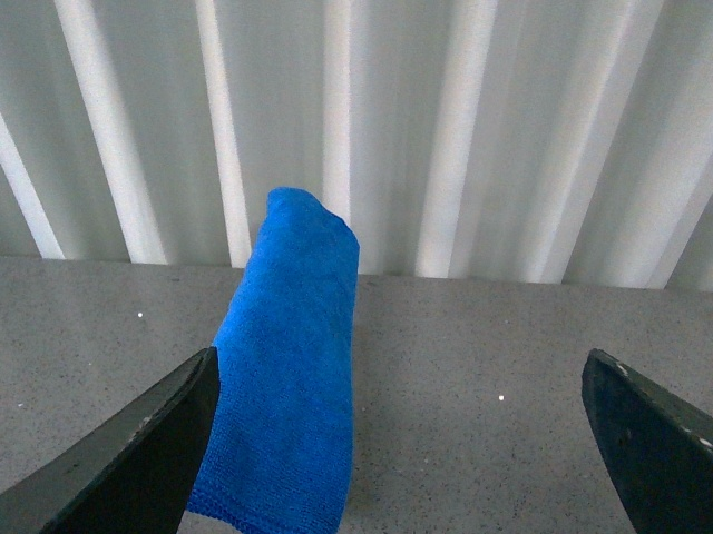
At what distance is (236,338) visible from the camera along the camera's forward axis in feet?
0.95

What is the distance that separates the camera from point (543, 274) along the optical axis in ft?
2.18

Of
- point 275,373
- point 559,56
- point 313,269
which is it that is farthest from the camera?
point 559,56

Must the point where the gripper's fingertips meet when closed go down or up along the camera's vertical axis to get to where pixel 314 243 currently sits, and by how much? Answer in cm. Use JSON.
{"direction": "up", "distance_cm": 5.0}

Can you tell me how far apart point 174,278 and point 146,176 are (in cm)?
14.9

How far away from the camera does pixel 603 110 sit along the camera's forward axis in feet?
1.73

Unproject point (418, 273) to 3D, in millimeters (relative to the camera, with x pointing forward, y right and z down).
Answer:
(690, 96, 0)

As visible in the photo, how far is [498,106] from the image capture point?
54.8 centimetres

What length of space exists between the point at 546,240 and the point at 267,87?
432 mm

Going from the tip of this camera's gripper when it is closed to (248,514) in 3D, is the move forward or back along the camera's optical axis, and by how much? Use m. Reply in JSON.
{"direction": "forward", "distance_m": 0.117}

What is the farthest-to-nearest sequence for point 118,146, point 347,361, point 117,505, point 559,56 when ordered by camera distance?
point 118,146
point 559,56
point 347,361
point 117,505

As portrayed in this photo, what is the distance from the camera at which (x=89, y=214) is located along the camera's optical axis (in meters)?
0.67

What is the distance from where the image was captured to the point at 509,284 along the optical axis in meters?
0.68

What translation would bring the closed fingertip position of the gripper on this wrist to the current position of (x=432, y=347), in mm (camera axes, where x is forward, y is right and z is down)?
(434, 83, 68)

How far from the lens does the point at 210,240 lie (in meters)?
0.70

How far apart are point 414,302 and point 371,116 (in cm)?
25.3

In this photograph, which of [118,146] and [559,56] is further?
[118,146]

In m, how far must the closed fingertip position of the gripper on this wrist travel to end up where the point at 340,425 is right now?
0.21

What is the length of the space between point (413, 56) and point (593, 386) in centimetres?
51.7

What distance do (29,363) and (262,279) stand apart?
0.33 meters

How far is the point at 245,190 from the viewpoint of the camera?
0.60 metres

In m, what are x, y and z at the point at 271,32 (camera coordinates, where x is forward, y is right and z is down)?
(0.516, -0.099, -0.281)

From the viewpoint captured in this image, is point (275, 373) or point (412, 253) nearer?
point (275, 373)

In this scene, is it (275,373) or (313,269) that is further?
(313,269)

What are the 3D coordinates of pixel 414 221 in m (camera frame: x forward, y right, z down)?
(0.658, 0.087, -0.076)

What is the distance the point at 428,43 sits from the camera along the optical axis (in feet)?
1.71

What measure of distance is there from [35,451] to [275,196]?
32.2 centimetres
